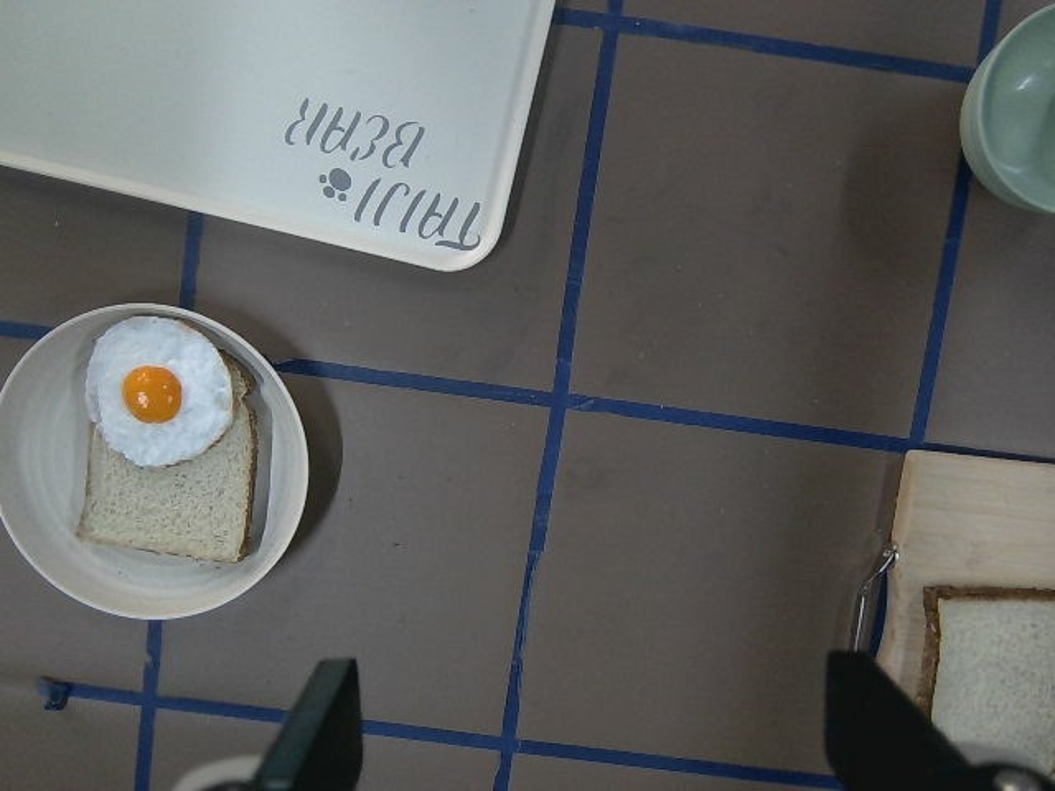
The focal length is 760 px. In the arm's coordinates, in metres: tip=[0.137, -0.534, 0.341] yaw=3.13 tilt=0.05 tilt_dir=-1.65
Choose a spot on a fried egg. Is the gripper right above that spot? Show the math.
Fried egg: pixel (159, 399)
Spot straight below the gripper: (549, 461)
Offset right in the image ≈ -0.239 m
Offset up in the image ≈ 0.047 m
Image right, in the arm's axes = (cos(yaw), sin(yaw)) = (cos(3.13), sin(3.13)) = (-1.000, 0.012)
Image up, in the arm's axes = (-sin(yaw), cos(yaw)) = (-0.012, -1.000)
Move = offset right · image right + offset up · image up = -0.239 · (-1.000, 0.012) + 0.047 · (-0.012, -1.000) = (0.238, -0.050) m
Target = tip + move = (0.137, -0.534) + (0.238, -0.050) = (0.375, -0.584) m
Distance to move = √(0.238² + (-0.050)²) = 0.243 m
Lined up (within 0.02 m)? 0.243 ≥ 0.02, so no
